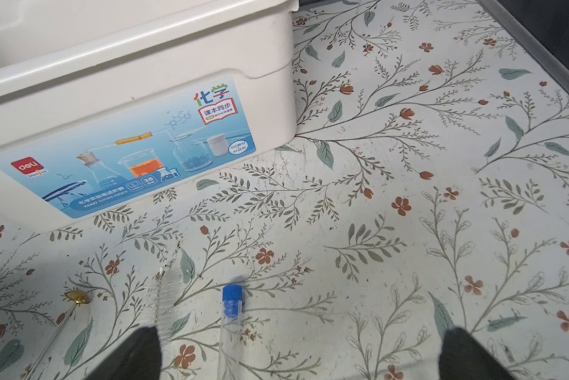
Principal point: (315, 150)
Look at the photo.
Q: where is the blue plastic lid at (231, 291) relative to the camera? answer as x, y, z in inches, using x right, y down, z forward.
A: (-2.1, 4.1, 10.7)
